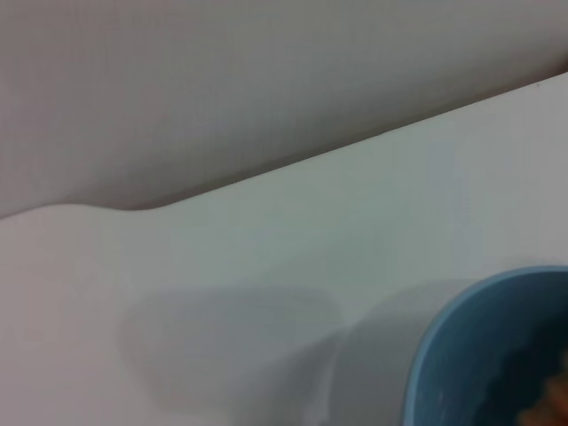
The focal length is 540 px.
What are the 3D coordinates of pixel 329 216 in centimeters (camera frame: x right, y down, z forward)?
(2.9, 0.0, 30.4)

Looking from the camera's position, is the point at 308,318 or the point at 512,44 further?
the point at 512,44

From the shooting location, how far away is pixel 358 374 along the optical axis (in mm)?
256

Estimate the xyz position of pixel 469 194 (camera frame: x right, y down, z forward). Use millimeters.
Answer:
(112, -12, 319)

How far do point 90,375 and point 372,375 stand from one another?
0.425 feet

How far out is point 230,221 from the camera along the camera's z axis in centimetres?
29.7

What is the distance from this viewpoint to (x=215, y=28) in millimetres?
248

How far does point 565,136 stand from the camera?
351 mm

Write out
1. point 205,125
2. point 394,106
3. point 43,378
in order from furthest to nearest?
point 394,106, point 205,125, point 43,378

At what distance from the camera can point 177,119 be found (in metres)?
0.28

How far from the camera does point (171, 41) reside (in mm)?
243

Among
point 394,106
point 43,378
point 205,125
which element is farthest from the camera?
point 394,106

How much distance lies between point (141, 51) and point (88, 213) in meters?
0.10

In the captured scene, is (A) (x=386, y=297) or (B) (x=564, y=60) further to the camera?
(B) (x=564, y=60)

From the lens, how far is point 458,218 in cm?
30.9

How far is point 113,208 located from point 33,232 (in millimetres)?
46

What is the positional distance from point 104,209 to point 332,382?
150mm

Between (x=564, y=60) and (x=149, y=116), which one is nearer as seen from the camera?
(x=149, y=116)

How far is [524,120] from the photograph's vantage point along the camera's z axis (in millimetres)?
356

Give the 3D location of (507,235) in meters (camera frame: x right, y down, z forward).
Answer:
(0.128, 0.011, 0.305)

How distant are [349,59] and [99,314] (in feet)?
0.62

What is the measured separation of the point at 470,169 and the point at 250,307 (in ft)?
0.53

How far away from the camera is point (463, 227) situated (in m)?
0.31
